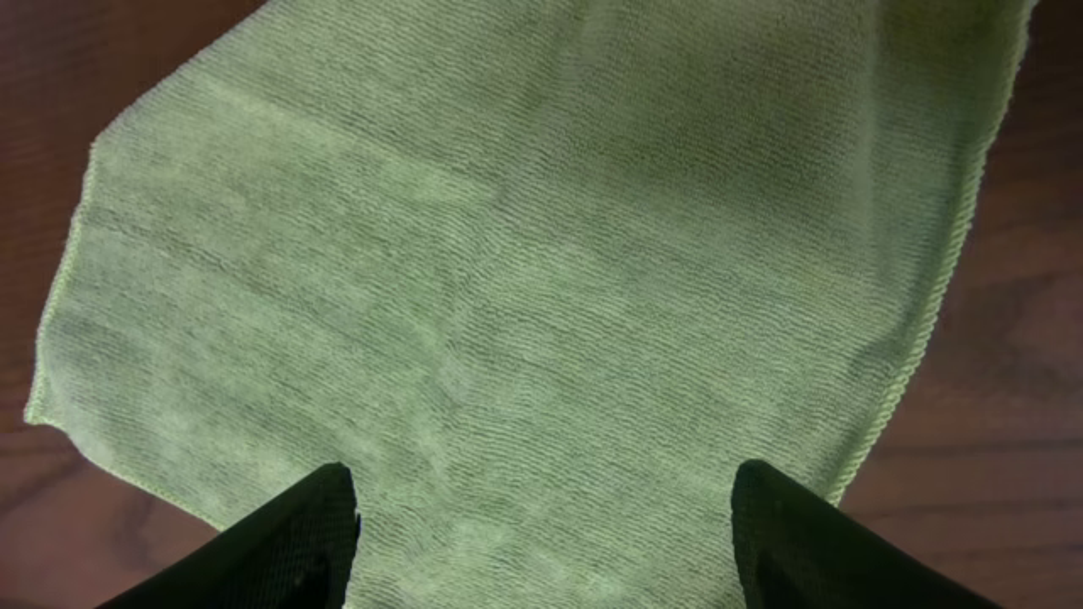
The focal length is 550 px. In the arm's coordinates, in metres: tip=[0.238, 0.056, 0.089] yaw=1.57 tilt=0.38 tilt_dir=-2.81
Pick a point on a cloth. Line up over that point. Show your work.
Cloth: at (513, 252)
Where the gripper would land: (574, 380)
Gap right in the image ≈ -0.022 m
Gap up in the image ≈ 0.045 m
Image right, in the arm's axes = (cos(yaw), sin(yaw)) = (cos(1.57), sin(1.57)) = (0.001, 1.000)
Image up, in the arm's axes = (-sin(yaw), cos(yaw)) = (-1.000, 0.001)
Move = gap right × image right + gap up × image up = -0.022 × (0.001, 1.000) + 0.045 × (-1.000, 0.001) = (-0.045, -0.022) m
Goal = tip + move = (0.238, 0.056) + (-0.045, -0.022) = (0.193, 0.034) m
Distance to move = √((-0.045)² + (-0.022)²) = 0.050 m
Already lined up (within 0.02 m)? 0.050 ≥ 0.02, so no
